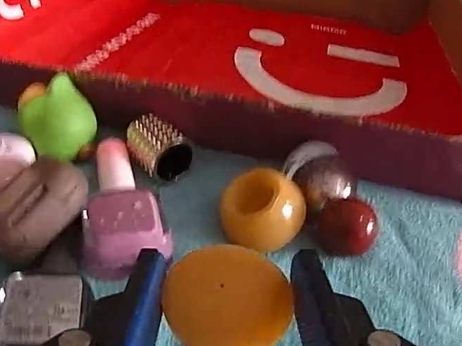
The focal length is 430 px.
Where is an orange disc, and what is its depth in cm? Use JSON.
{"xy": [227, 300], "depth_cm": 10.8}
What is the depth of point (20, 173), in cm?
17.2
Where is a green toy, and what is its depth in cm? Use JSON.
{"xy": [56, 117], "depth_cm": 20.4}
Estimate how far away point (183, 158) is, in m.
0.214
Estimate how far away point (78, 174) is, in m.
0.162
